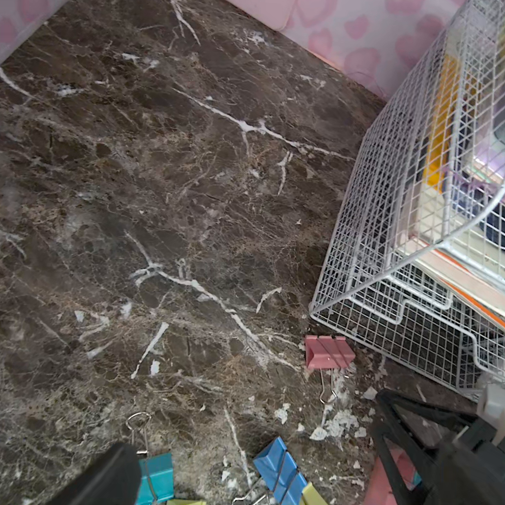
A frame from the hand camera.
If x-coordinates increased from the right edge toward the left edge, would the blue binder clip seen at <155, 491> have a lower x-coordinate than the pink clip seen at <328, 352>?
No
If I nudge the pink clip seen at <328, 352> horizontally to increase its separation from the gripper, does it move left or right?
Right
If the blue binder clip seen at <155, 491> slid a bit rightward in the camera's view, would the room between it and the gripper become smaller or larger?
Smaller
